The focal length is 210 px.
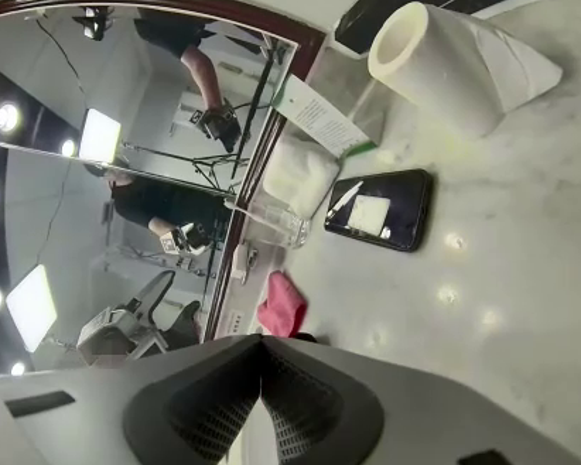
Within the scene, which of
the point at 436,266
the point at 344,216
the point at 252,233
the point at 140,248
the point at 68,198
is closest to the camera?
the point at 436,266

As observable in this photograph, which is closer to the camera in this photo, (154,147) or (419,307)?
(419,307)

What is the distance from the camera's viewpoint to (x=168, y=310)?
76.47 inches

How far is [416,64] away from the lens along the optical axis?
0.333 feet

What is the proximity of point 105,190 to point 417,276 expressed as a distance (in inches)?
101.50

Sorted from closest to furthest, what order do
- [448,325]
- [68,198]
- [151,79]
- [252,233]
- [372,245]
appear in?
1. [448,325]
2. [372,245]
3. [252,233]
4. [68,198]
5. [151,79]

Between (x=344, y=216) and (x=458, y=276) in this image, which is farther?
(x=344, y=216)

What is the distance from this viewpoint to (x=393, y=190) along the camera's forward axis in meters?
0.22

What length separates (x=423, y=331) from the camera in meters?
0.16

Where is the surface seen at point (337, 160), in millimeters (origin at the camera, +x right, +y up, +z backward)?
(81, 122, -352)

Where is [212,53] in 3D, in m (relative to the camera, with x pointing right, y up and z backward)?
(-0.711, 1.754, -1.604)

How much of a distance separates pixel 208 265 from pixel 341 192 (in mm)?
2578

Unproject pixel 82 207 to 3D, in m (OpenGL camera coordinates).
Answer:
(-1.873, 0.224, -1.405)

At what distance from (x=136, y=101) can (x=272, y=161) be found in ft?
7.99

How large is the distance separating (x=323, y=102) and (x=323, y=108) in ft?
0.04

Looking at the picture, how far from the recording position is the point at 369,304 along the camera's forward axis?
0.760 ft

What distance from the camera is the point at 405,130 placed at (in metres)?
0.23

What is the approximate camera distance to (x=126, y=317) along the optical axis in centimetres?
23.3

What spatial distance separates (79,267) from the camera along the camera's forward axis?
4.832 ft

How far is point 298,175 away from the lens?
381 millimetres

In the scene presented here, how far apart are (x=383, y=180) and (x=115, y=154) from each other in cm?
174.7

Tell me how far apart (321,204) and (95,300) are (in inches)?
102.30
